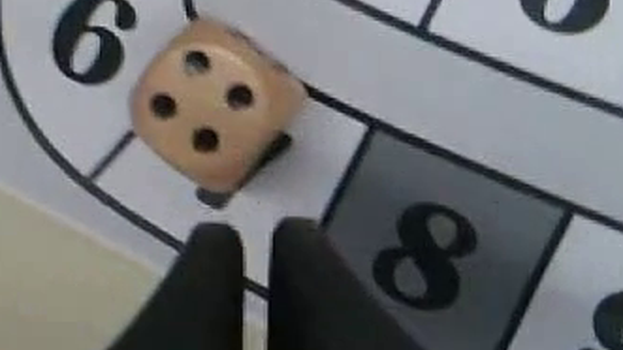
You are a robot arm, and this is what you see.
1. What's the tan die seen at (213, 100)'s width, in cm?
3.0 cm.
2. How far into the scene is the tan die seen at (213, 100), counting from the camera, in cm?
18.7 cm.
